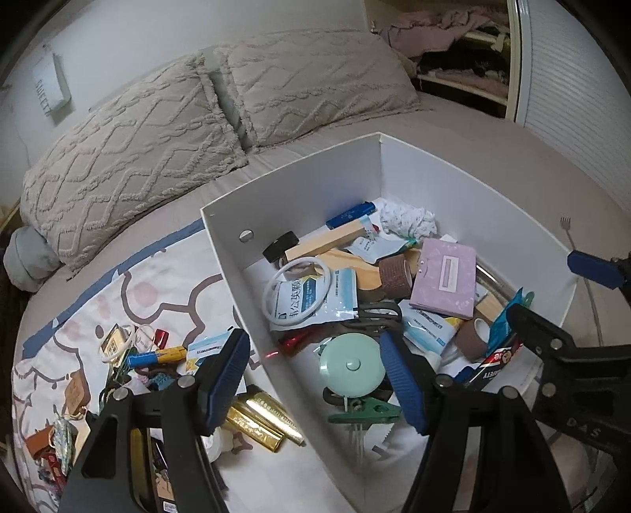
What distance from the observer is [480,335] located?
185 millimetres

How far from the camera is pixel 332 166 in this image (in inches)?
11.55

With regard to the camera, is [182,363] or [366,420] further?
[182,363]

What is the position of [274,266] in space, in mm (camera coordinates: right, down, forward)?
(-51, -7, 319)

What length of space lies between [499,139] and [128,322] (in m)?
1.007

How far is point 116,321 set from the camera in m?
0.287

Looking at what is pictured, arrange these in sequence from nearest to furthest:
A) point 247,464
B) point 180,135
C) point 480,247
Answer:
point 247,464
point 480,247
point 180,135

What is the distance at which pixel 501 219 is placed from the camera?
0.192 meters

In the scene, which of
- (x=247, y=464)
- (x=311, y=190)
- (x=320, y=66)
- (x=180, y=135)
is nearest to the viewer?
(x=247, y=464)

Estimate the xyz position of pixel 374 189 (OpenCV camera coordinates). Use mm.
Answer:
(93, -126, 350)

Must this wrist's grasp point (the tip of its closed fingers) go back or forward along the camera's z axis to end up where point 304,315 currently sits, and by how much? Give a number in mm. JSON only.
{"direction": "forward", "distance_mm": 87}

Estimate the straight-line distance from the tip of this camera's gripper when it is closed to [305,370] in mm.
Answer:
116

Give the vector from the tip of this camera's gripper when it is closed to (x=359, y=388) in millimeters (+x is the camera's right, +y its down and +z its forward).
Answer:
(32, 47, 22)

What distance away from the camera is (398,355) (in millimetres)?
94

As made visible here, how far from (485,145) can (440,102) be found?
427 mm

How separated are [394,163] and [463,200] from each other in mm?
116

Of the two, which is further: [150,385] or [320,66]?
[320,66]

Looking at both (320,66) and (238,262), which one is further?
(320,66)

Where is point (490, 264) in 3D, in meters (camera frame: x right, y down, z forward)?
(0.211, -0.007, 0.234)

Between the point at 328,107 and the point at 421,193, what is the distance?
0.499m

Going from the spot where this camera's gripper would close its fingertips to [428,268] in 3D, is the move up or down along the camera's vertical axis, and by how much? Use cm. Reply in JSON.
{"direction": "up", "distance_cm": 3.8}

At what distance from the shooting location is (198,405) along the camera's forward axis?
0.224 ft

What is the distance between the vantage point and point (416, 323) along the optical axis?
0.212 m

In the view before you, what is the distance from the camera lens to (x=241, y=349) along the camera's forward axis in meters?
0.104

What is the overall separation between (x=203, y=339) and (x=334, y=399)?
0.590 feet

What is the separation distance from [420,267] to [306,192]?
168 mm

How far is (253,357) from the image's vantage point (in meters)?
0.243
